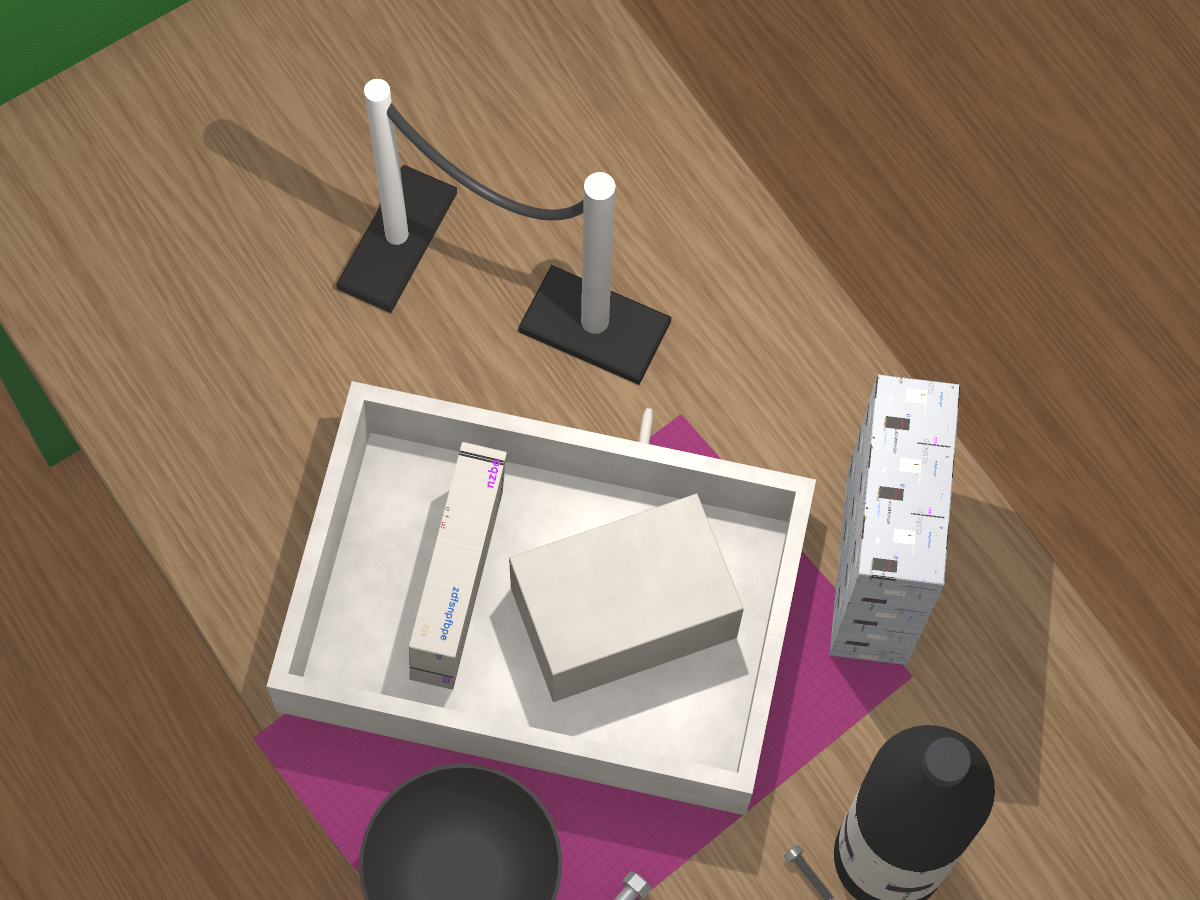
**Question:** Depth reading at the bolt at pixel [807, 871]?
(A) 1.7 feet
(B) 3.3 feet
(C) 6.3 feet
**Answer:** (C) 6.3 feet

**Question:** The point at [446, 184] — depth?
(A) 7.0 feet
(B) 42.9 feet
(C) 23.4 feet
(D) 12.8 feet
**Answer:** (A) 7.0 feet

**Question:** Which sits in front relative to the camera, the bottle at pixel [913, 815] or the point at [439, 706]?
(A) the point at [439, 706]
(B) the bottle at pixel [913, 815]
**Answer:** (B) the bottle at pixel [913, 815]

